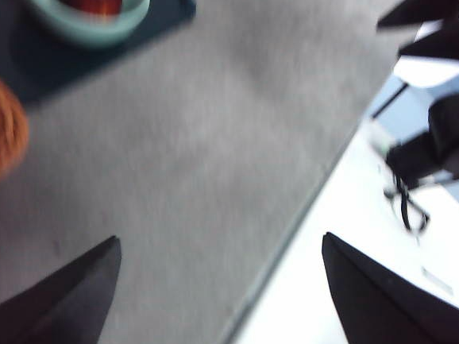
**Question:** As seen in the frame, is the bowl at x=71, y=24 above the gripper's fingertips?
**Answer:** yes

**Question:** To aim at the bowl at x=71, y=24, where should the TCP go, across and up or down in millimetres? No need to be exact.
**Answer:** left by 136 / up by 69

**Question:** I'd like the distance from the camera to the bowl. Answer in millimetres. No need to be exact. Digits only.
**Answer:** 323

